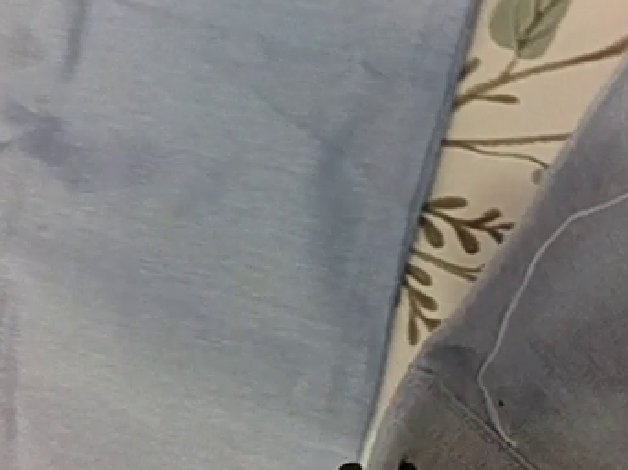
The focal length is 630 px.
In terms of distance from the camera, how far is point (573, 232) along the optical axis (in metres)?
0.122

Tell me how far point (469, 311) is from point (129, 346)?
78 mm

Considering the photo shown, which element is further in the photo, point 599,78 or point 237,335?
point 237,335

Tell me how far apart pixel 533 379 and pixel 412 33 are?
0.079 meters

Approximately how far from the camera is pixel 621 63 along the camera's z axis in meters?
0.118

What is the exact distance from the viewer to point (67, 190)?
0.144 metres

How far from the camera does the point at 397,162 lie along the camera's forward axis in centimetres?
13.0

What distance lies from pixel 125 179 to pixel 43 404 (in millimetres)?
64

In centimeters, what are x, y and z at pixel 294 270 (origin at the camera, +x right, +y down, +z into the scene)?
(-0.4, 0.8, 13.6)

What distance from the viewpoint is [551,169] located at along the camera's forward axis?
0.404 feet

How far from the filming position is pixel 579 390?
124 mm

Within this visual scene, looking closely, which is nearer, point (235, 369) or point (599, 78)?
point (599, 78)

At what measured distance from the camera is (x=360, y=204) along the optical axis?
13.2 centimetres

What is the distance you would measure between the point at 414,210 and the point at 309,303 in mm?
30

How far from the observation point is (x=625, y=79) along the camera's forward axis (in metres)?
0.118

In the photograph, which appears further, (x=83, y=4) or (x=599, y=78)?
(x=83, y=4)

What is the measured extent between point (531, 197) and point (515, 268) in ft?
0.050

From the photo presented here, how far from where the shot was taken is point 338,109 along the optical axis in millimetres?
132

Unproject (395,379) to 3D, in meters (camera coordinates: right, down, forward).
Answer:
(0.017, 0.032, 0.134)

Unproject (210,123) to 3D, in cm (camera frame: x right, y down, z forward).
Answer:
(-2.3, -2.4, 13.7)

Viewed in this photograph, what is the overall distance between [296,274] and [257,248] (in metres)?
0.010
